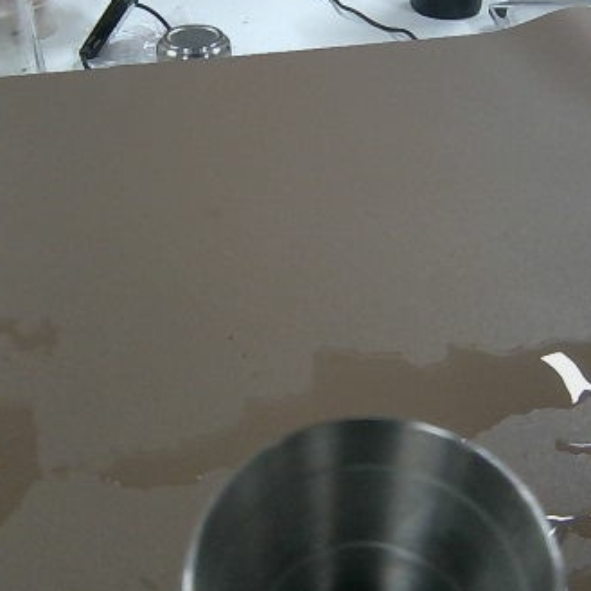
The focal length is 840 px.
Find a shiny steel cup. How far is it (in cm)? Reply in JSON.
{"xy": [363, 529], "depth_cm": 19.9}
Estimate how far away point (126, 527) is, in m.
0.241
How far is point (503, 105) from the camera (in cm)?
44.8
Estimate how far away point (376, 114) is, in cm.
43.9
